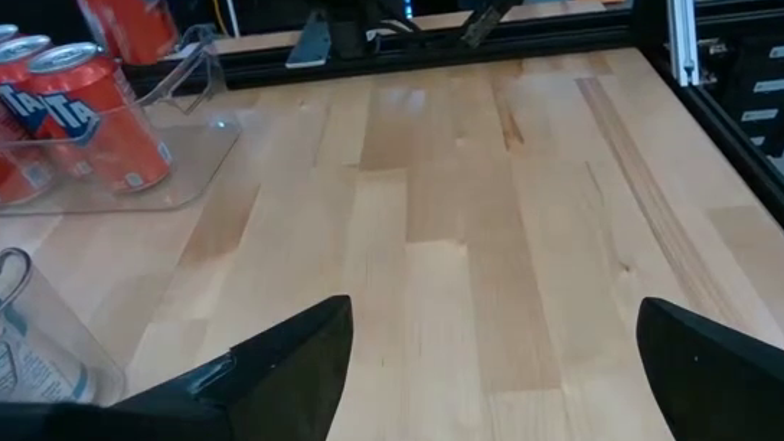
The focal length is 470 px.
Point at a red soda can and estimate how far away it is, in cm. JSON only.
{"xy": [79, 85], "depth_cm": 38.4}
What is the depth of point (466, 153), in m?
0.451
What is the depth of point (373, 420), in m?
0.272
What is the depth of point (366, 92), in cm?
55.7
